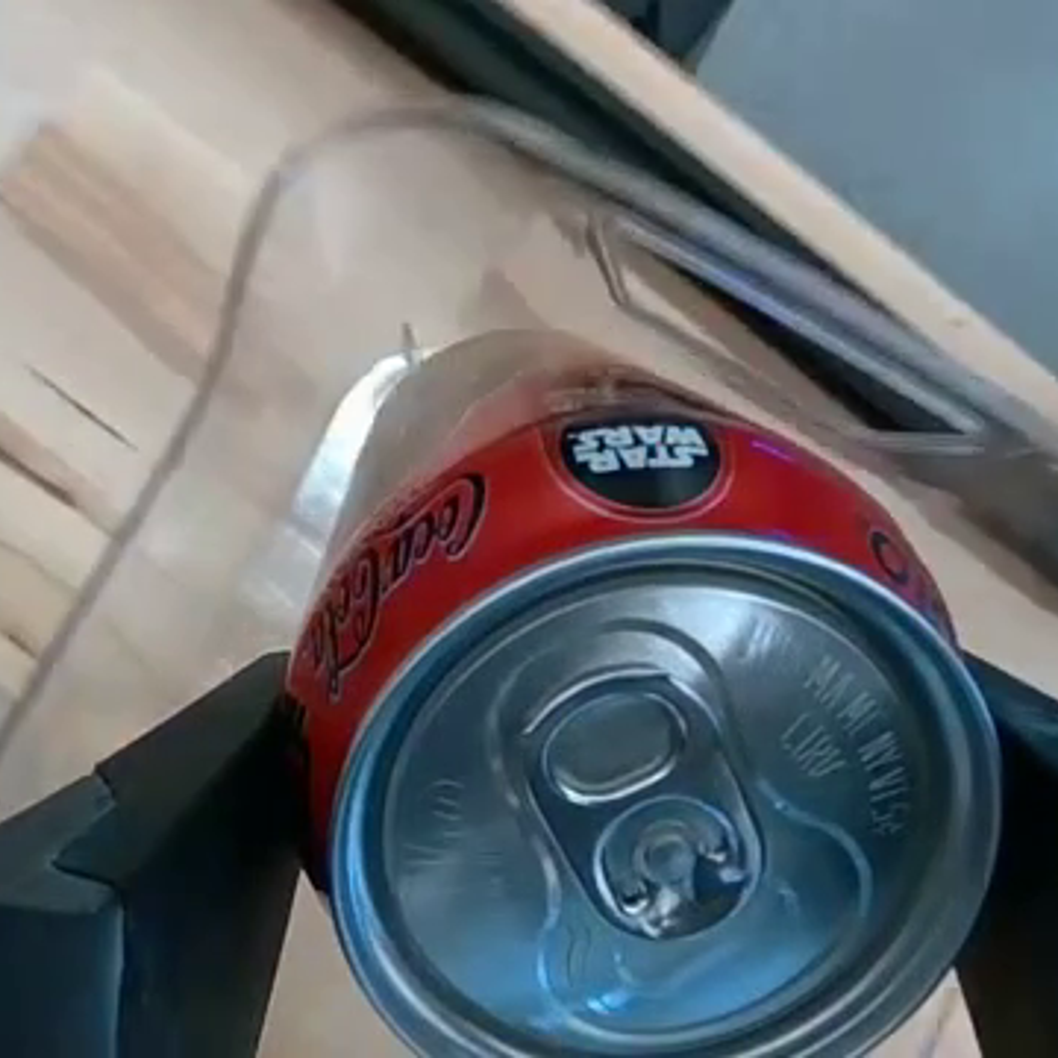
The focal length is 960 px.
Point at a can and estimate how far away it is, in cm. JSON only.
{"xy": [639, 703], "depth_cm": 7.4}
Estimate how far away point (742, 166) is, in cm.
25.3
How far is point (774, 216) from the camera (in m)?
0.250
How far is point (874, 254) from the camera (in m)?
0.256
